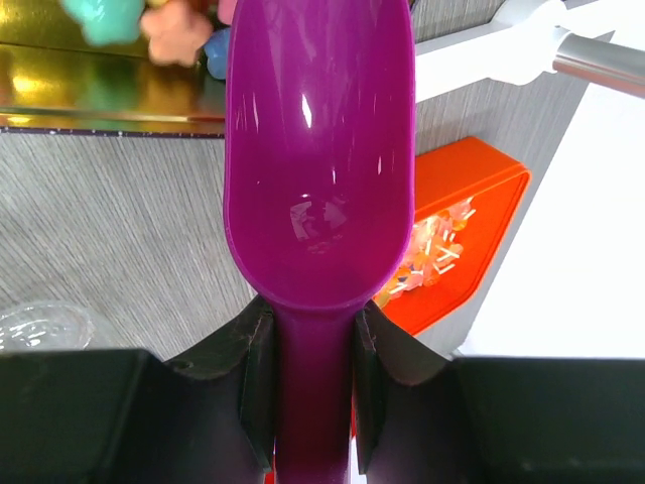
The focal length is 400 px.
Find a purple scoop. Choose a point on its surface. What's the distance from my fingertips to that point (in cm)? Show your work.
Where the fingertips would meet: at (316, 289), depth ≈ 14.9 cm
Purple scoop: at (320, 151), depth ≈ 12.3 cm
Forward = object depth - fingertip depth = 12.3 - 14.9 = -2.6 cm
Right of the fingertips ≈ 0.2 cm
Down from the fingertips ≈ -4.6 cm
Total distance = √(forward² + right² + down²) = √((-2.6)² + 0.2² + (-4.6)²) = 5.3 cm
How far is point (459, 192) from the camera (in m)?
0.292
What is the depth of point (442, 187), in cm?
29.5
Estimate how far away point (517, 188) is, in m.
0.351
